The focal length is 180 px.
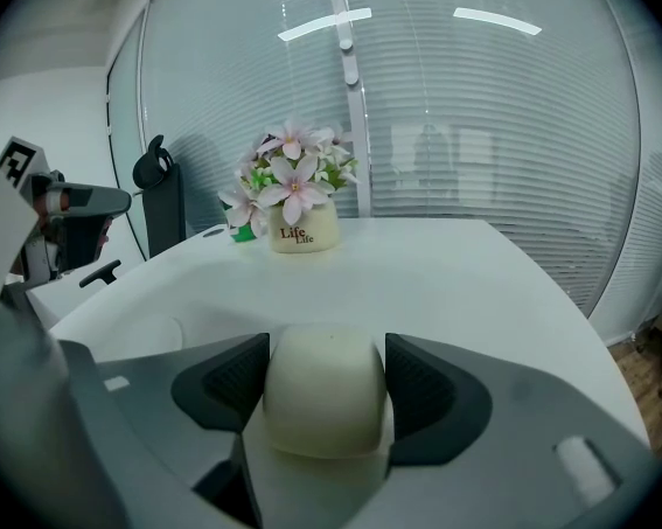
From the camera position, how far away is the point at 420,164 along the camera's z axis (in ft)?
1.145

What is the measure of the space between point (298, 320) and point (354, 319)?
52mm

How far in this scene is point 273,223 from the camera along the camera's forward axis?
258 millimetres

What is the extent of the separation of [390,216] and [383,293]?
0.322 metres

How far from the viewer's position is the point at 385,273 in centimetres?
20.7

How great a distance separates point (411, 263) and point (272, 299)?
176 mm

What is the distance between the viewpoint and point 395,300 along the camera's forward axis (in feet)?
0.552

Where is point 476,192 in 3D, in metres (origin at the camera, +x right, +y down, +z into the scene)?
(0.357, -0.170, 0.336)

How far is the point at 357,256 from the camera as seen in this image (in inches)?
9.83

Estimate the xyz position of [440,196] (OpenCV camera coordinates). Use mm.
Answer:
(270, -162, 373)

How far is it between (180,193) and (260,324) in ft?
1.977

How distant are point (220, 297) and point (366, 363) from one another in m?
0.198

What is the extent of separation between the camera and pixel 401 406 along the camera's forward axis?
0.067 m

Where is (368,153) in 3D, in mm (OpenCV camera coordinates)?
(90, -263, 369)

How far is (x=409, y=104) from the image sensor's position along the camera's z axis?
285 mm

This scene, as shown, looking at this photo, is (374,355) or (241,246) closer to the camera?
(374,355)

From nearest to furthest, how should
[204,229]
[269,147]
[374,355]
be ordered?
[374,355], [269,147], [204,229]

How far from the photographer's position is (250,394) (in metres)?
0.070

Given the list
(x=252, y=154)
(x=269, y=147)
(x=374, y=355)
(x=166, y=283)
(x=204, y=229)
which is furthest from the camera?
(x=204, y=229)

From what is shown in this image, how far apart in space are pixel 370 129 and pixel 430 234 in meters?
0.282

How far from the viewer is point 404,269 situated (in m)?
0.209

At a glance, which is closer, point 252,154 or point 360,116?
point 252,154

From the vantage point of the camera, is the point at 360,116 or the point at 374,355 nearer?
the point at 374,355
